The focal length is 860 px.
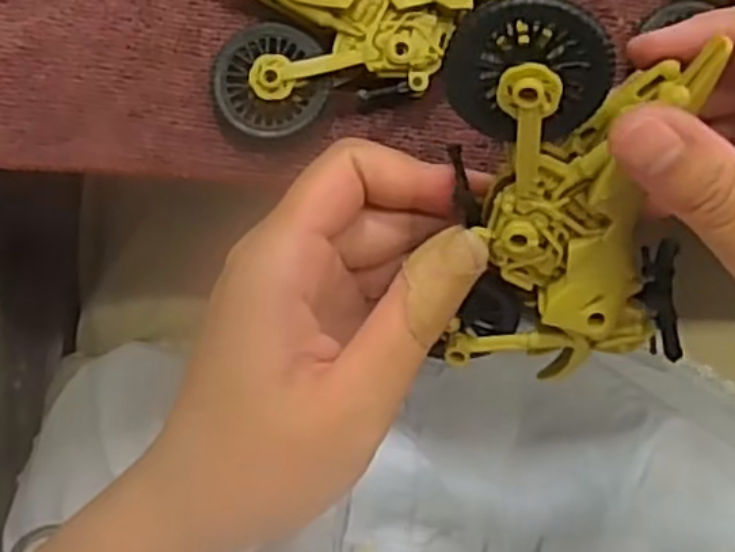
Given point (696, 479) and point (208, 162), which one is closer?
point (208, 162)

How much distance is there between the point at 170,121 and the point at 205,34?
0.031 metres

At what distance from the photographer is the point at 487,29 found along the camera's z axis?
188mm

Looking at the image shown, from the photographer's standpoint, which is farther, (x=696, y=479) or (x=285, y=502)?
(x=696, y=479)

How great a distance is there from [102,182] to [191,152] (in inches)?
9.03

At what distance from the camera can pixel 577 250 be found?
0.218 meters

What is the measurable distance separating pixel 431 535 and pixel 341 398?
6.62 inches

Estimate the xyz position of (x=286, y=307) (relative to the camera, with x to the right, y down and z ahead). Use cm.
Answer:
(-2.0, 0.7, 21.3)

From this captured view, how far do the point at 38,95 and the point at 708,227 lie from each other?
0.202m

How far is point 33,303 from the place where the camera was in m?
0.527

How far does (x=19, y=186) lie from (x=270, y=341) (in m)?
0.350

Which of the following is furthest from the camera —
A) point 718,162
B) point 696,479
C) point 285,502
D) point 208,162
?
point 696,479

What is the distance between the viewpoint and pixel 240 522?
0.712 ft

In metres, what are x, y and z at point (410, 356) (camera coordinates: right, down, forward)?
(0.010, 0.019, 0.217)

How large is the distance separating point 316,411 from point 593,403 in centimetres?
23.4

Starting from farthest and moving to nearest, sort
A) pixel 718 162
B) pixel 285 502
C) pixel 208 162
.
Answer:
1. pixel 208 162
2. pixel 285 502
3. pixel 718 162

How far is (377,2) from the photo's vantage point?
0.260m

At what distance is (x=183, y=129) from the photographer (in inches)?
10.69

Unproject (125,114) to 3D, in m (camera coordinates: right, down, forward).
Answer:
(-0.079, -0.053, 0.270)

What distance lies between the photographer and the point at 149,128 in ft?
0.887

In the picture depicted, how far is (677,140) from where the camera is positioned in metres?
0.183

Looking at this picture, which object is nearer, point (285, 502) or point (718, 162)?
point (718, 162)

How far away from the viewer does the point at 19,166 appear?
0.270 metres
